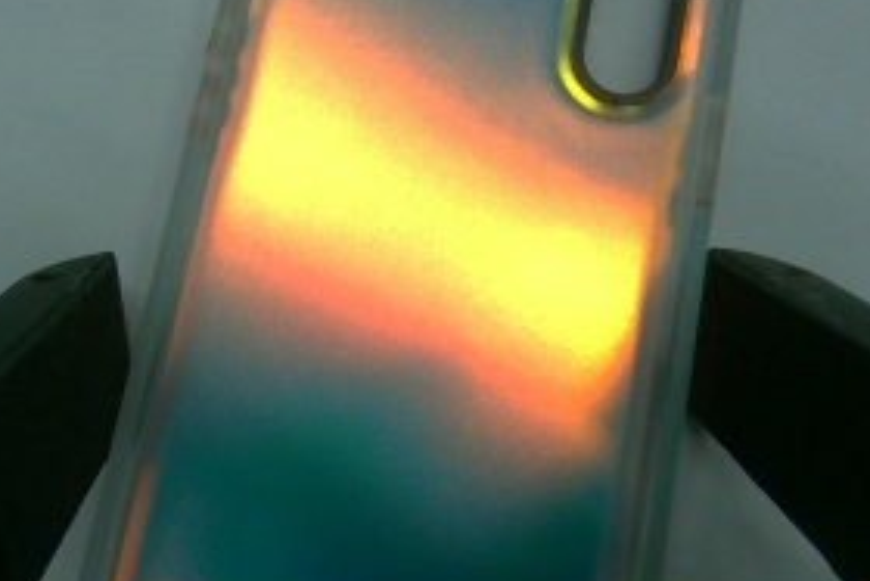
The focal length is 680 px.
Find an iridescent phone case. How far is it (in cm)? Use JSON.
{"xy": [389, 470], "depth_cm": 8.8}
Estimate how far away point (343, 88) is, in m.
0.10
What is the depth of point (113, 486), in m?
0.08
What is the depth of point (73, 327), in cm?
6.7
